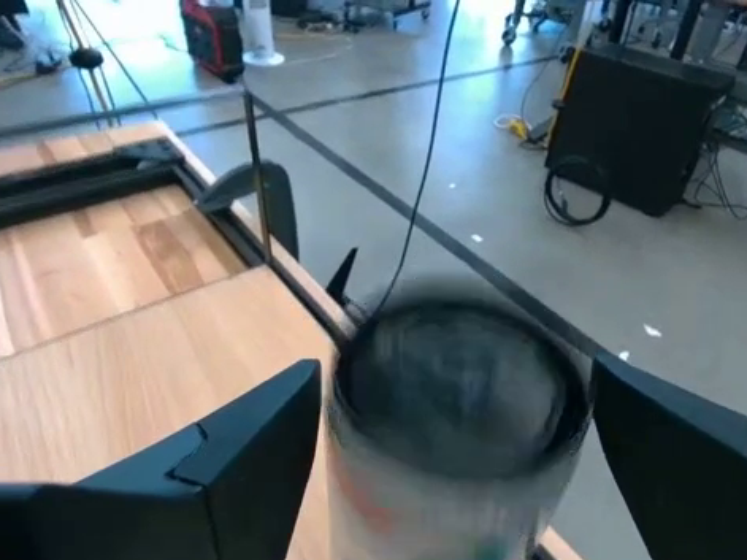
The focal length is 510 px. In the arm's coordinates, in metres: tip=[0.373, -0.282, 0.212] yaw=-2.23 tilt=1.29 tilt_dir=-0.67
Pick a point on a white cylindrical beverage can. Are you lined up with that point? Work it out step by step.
White cylindrical beverage can: pixel (455, 429)
Going straight down, the gripper lands at: (462, 375)
Error right in the image ≈ -0.003 m
Error up in the image ≈ -0.017 m
Image right, in the arm's axes = (cos(yaw), sin(yaw)) = (cos(-2.23), sin(-2.23)) = (-0.612, -0.790)
Image up, in the arm's axes = (-sin(yaw), cos(yaw)) = (0.790, -0.612)
Move = error right · image right + error up · image up = -0.003 · (-0.612, -0.790) + (-0.017) · (0.790, -0.612) = (-0.012, 0.013) m
Goal = tip + move = (0.373, -0.282) + (-0.012, 0.013) = (0.361, -0.269) m
Distance to move = √((-0.012)² + 0.013²) = 0.018 m
Lined up (within 0.02 m)? 0.018 < 0.02, so yes
